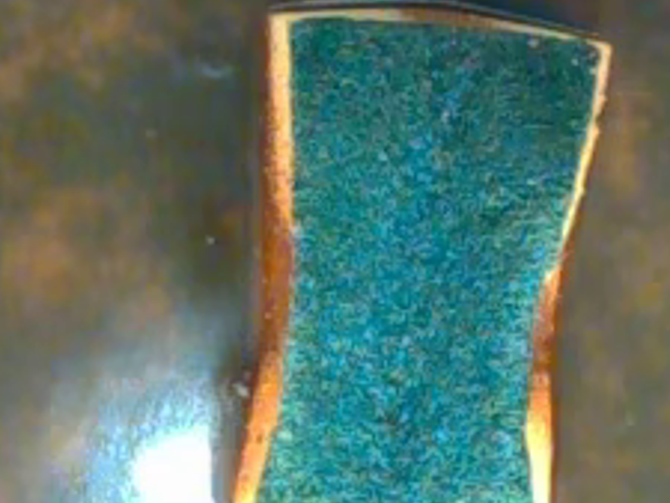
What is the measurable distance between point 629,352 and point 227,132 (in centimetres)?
8.4

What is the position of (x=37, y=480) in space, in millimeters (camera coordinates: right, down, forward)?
(-57, 44, 185)

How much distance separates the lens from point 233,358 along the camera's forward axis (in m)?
0.180

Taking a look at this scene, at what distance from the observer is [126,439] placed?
0.183 m

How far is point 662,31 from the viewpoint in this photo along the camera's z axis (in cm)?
16.8

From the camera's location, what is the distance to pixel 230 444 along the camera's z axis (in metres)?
0.182

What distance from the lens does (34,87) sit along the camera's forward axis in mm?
172

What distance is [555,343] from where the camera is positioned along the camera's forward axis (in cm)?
17.8

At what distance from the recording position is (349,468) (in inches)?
6.08

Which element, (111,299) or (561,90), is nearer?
(561,90)

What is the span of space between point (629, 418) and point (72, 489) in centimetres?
10.7

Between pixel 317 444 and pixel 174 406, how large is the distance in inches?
1.54

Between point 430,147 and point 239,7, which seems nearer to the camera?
point 430,147

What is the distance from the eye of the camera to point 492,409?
151 mm

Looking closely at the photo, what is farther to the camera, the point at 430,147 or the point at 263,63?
the point at 263,63

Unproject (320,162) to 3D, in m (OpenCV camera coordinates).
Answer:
(-0.002, -0.013, 0.145)

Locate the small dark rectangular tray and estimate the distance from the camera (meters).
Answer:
(43,206), 0.176 meters

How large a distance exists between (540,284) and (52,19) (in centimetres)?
9.5

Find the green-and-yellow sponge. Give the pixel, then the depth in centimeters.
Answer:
(409,281), 14.8 centimeters
